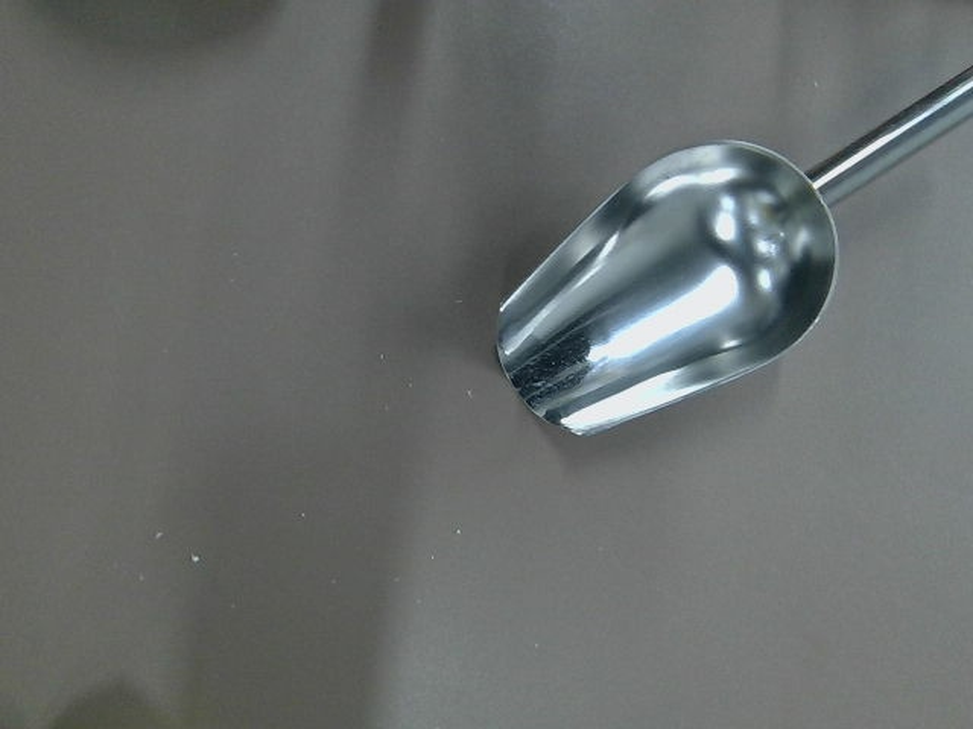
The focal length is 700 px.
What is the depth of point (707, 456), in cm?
32.0
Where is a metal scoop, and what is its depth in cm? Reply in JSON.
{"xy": [669, 283], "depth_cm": 30.1}
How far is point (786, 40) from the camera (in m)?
0.34
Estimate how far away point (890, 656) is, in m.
0.31
